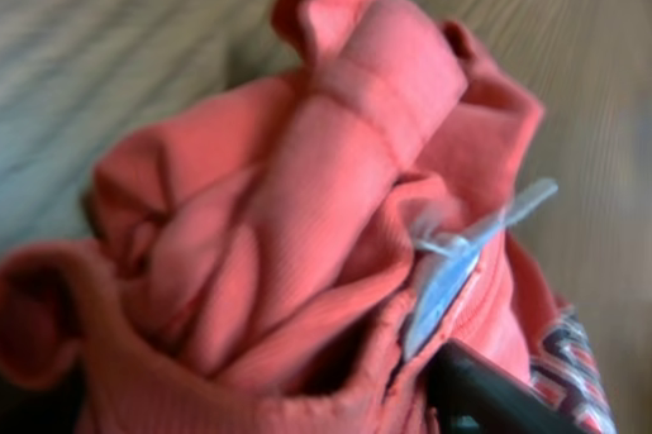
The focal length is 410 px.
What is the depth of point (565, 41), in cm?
31.9
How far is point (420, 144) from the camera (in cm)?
9.8
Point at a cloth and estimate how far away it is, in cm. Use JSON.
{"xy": [223, 311], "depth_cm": 7.3}
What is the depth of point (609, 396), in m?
0.268
